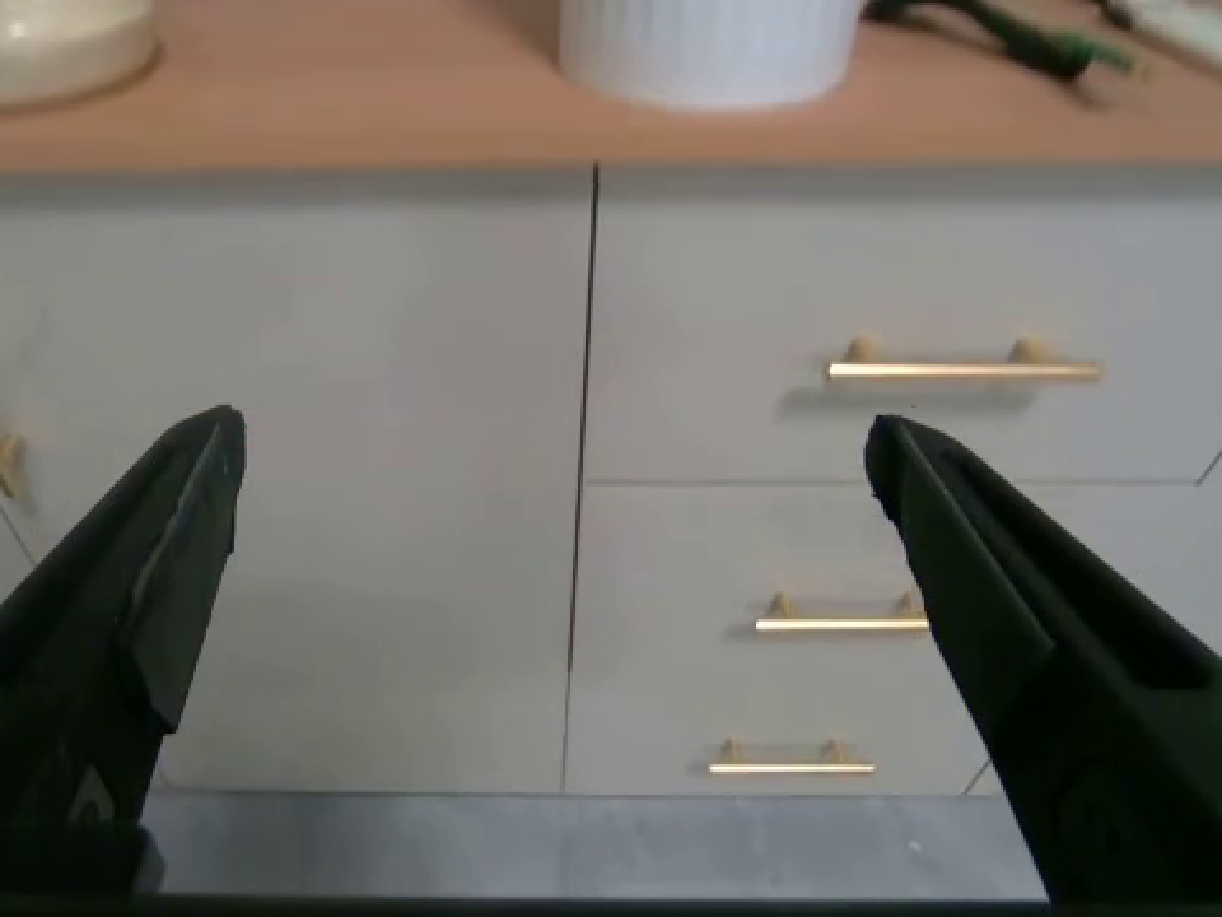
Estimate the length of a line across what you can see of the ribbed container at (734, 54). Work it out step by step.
Real size ≈ 13.5 cm
Opposite edges: (558, 54), (849, 54)
Size in pixels = 849 - 558 = 291 px
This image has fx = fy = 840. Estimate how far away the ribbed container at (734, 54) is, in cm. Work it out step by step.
Depth = focal length * real size / size in pixels = 840 * 13.5 / 291 = 39.0 cm
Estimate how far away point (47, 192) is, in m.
0.40
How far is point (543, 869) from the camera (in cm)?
87.9
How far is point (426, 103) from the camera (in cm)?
38.5
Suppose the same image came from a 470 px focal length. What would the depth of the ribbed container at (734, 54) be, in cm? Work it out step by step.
Depth = focal length * real size / size in pixels = 470 * 13.5 / 291 = 21.8 cm
